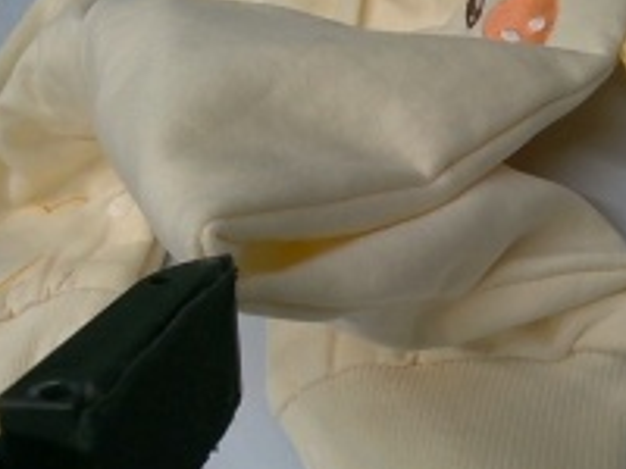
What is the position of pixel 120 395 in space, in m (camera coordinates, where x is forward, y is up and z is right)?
(0.068, -0.015, -0.017)

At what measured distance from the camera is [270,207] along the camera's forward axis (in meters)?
0.102

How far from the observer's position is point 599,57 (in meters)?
0.153

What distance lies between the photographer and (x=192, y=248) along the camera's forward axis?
10.1cm

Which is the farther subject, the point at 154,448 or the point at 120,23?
the point at 120,23

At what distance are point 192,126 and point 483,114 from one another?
5.8cm

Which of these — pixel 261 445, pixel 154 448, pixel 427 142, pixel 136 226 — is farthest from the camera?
pixel 136 226

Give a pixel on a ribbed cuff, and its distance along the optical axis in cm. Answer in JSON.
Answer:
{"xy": [489, 442], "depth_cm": 14.1}

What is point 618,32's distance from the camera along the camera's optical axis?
15.9cm

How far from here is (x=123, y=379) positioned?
0.225 feet

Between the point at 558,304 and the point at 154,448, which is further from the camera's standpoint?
the point at 558,304

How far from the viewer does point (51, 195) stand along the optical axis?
29.1cm

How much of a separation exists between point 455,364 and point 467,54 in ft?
0.226

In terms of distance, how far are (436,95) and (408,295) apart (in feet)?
0.140

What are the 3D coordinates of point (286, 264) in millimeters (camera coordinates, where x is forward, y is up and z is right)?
(106, -5, -4)

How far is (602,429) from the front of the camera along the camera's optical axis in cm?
13.2

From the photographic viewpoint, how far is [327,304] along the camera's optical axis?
0.105 metres

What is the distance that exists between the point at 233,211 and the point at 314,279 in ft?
0.050
